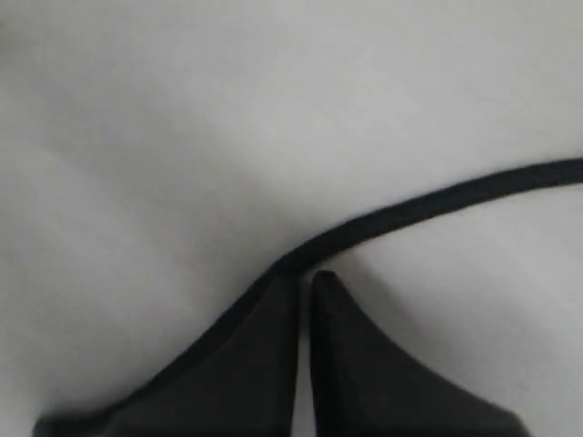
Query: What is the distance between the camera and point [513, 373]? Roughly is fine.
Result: 13 centimetres.
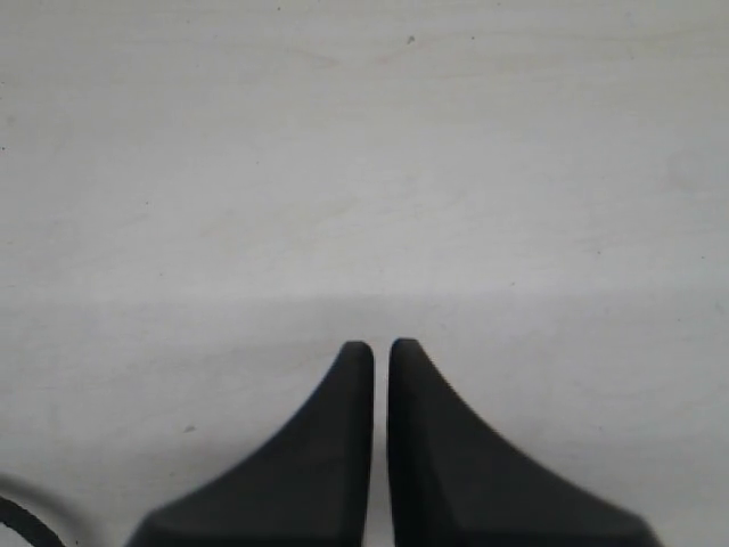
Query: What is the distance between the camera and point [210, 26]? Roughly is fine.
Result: 24 centimetres.
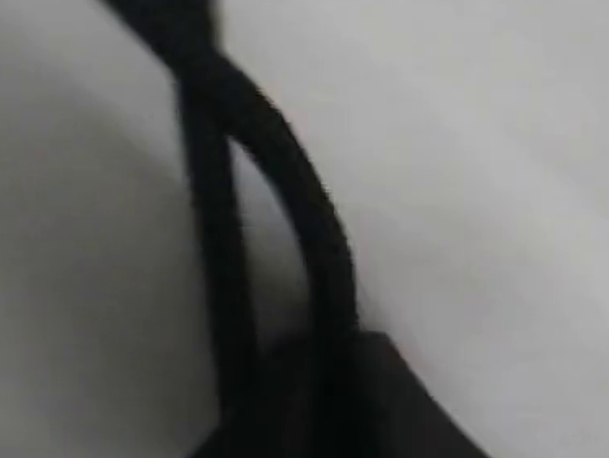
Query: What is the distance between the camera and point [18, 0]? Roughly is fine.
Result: 11 centimetres.
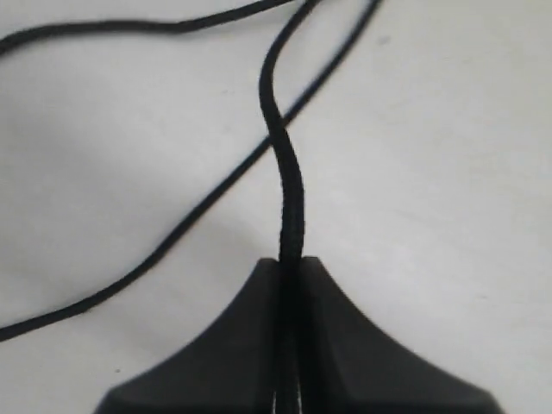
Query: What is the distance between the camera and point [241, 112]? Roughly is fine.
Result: 28 centimetres.
